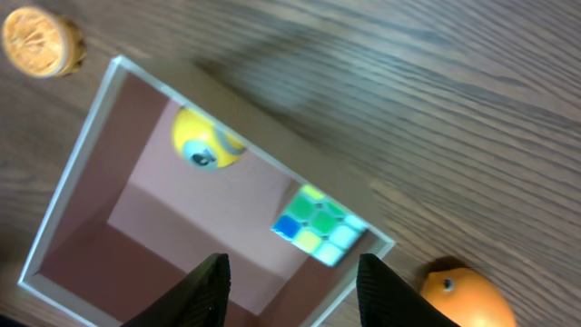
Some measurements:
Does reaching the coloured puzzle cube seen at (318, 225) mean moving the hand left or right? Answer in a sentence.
The coloured puzzle cube seen at (318, 225) lies to the gripper's right.
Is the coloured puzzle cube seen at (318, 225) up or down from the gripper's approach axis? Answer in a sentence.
In gripper coordinates, the vertical direction toward the coloured puzzle cube seen at (318, 225) is down.
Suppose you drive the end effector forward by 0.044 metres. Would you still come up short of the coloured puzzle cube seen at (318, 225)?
yes
